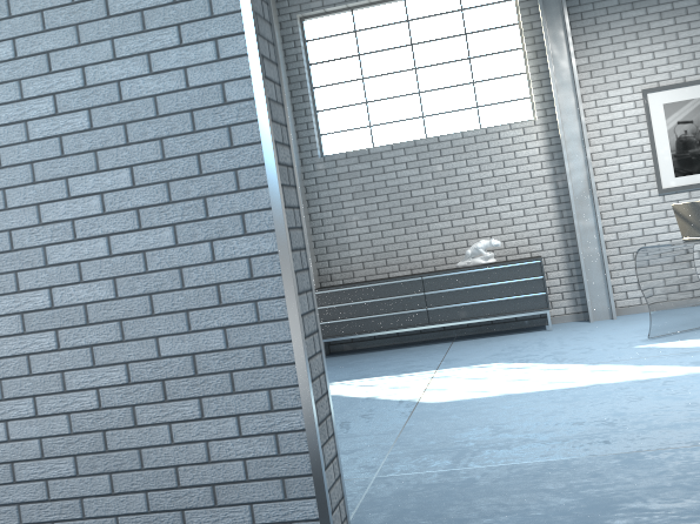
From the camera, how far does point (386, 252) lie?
10649mm

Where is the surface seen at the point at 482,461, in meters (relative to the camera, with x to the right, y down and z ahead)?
(0.60, 0.91, 4.88)

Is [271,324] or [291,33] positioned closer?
[271,324]

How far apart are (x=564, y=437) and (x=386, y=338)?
5568 mm

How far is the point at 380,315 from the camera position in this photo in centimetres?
1014

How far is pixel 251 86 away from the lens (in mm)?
3333

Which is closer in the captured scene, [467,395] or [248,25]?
[248,25]

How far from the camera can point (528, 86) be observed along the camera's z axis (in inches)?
413

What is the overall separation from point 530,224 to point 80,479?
295 inches

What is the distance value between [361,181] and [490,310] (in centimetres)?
187

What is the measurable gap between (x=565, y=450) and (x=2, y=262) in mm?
2697

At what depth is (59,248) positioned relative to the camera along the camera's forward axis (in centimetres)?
347

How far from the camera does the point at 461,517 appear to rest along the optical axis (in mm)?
3987

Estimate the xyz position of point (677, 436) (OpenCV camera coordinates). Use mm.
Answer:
(1461, 782, 4850)

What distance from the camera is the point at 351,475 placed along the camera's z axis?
4.96 metres

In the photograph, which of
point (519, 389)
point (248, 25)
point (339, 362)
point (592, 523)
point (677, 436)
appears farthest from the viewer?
point (339, 362)

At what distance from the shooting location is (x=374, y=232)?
1066cm

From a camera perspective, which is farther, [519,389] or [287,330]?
[519,389]

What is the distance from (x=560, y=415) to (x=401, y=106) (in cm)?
562

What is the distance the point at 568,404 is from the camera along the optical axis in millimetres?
5997

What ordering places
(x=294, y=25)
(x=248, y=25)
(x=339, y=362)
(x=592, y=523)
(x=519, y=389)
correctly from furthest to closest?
(x=294, y=25) > (x=339, y=362) > (x=519, y=389) > (x=592, y=523) > (x=248, y=25)

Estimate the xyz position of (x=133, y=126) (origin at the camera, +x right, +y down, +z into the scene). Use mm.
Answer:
(-717, -451, 3404)

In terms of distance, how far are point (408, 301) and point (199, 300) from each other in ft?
22.3
